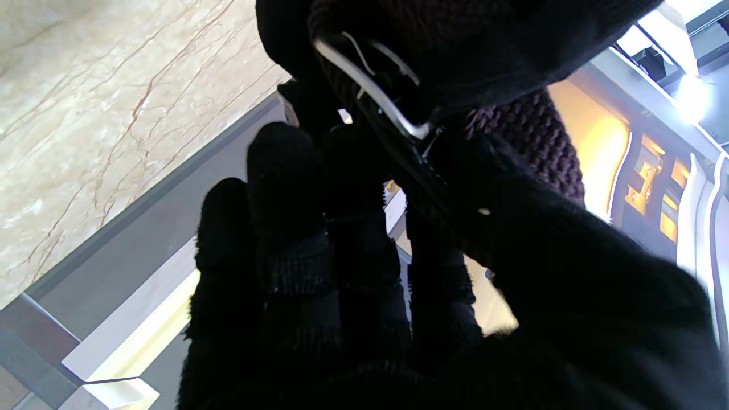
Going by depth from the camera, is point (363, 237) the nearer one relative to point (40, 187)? yes
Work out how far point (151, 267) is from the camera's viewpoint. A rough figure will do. It's roughly 37 cm from the lens.
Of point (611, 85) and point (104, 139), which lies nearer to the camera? Point (104, 139) is closer to the camera.
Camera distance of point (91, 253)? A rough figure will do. Maybe 36 cm.
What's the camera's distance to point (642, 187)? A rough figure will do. 72 cm from the camera.
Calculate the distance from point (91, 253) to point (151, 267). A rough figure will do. Roughly 7 cm in a straight line.
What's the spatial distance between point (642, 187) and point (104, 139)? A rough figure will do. About 99 cm.
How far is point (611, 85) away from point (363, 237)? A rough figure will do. Best guess: 104 cm.
